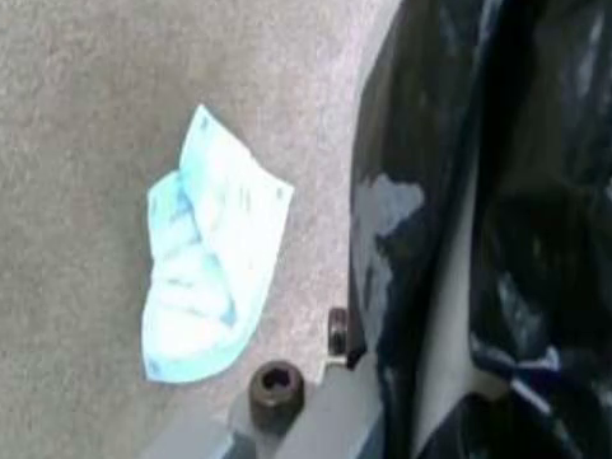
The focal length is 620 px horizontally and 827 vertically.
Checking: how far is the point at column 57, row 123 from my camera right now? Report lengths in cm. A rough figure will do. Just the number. 35
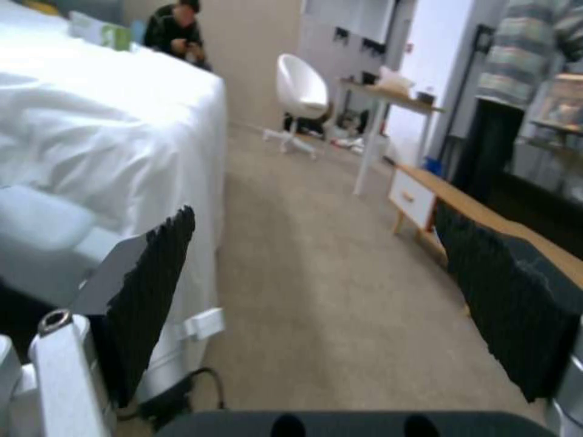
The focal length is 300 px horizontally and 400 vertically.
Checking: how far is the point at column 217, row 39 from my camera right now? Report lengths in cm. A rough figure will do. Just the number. 346
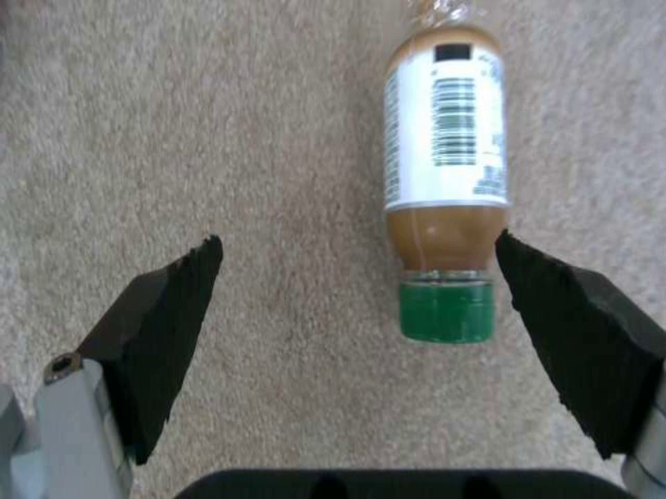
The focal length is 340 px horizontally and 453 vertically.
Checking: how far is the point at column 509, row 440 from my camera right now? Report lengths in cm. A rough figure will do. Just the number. 17
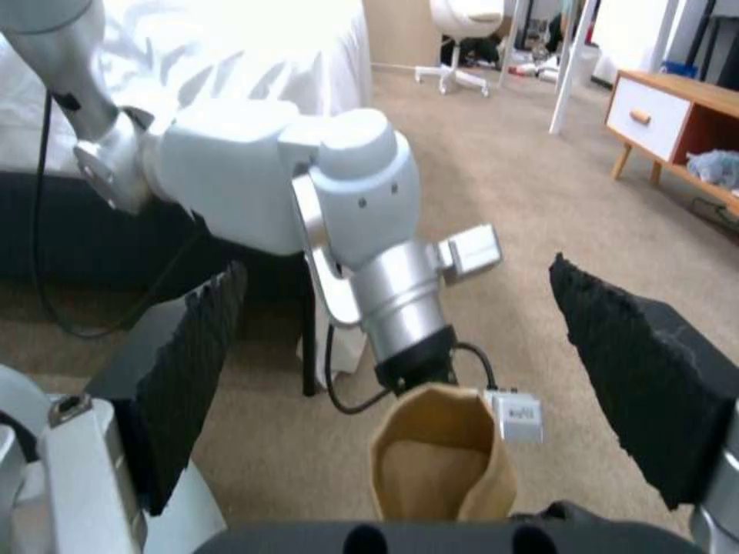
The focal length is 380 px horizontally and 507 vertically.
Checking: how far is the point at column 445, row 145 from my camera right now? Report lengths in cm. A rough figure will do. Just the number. 206
